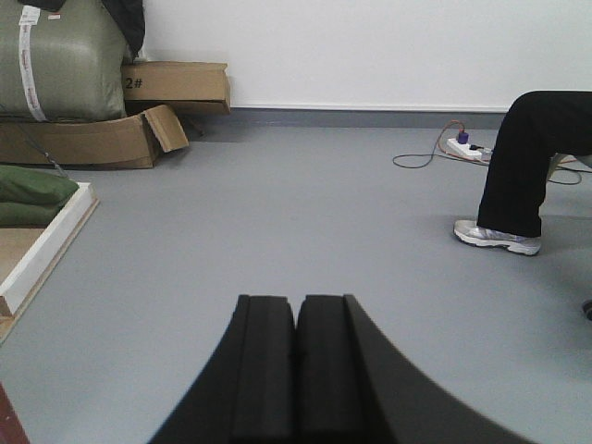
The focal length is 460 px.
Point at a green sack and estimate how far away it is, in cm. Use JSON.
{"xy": [33, 196], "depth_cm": 164.5}
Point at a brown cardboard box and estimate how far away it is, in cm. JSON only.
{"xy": [194, 87], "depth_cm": 224.3}
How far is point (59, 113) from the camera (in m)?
1.967
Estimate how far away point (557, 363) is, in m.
1.243
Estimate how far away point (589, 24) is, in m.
2.336
